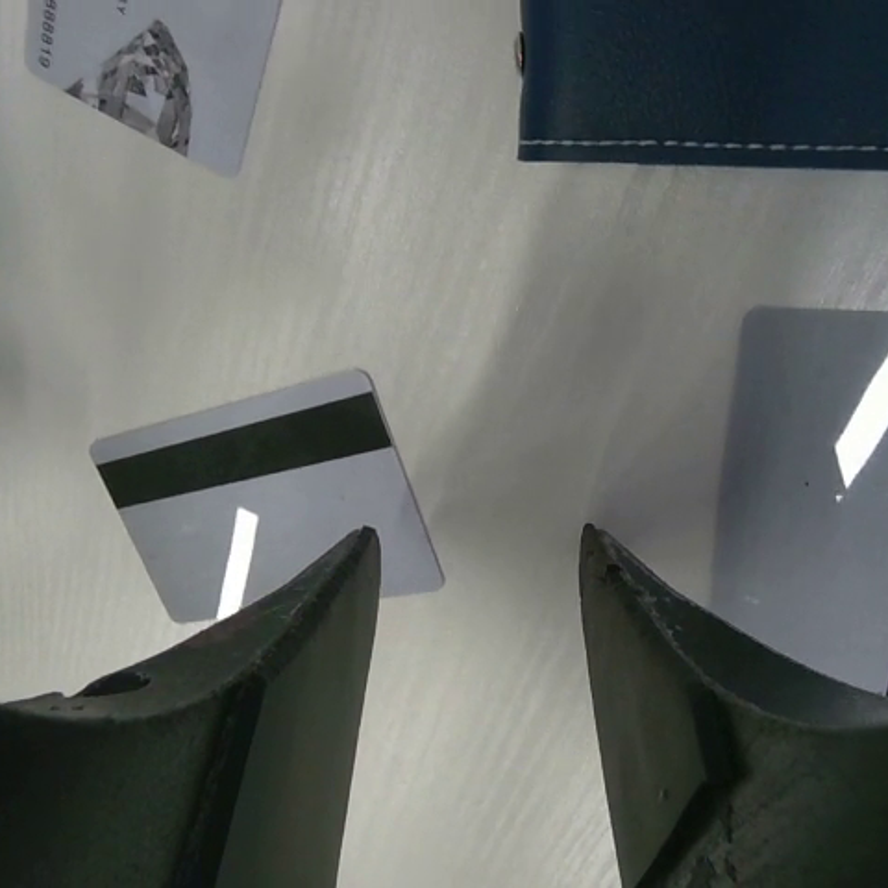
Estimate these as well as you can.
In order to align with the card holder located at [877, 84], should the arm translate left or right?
The answer is right.
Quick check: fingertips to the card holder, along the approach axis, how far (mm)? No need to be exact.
18 mm forward.
